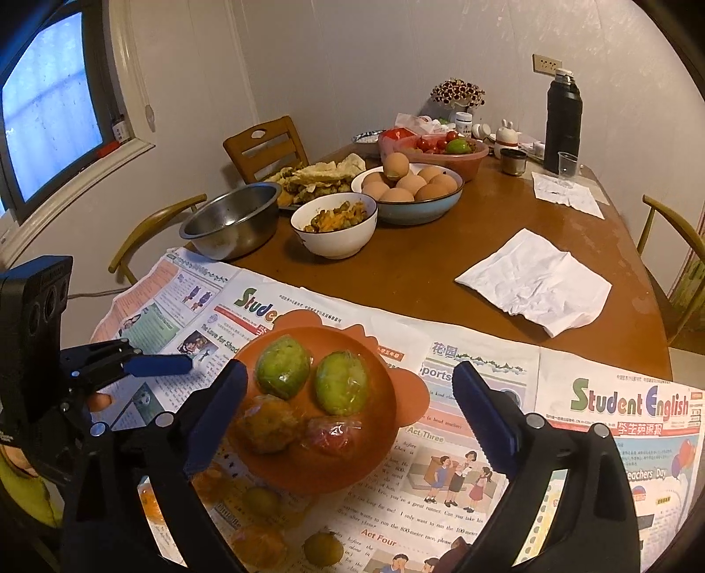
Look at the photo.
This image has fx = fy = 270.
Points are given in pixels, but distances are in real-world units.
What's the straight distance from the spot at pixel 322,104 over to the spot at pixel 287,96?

19.8 centimetres

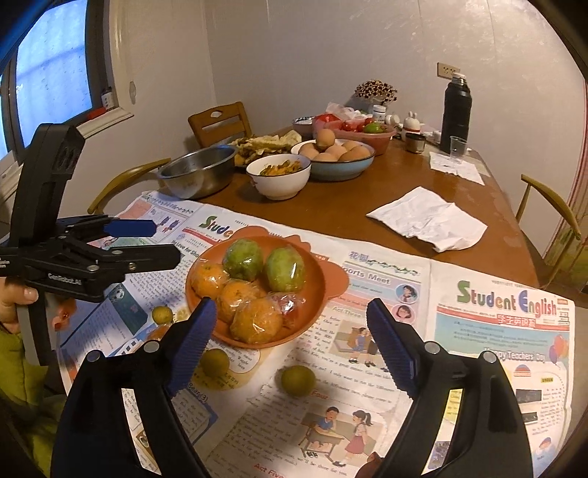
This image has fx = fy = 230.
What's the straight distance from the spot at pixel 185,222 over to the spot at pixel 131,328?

21.0 centimetres

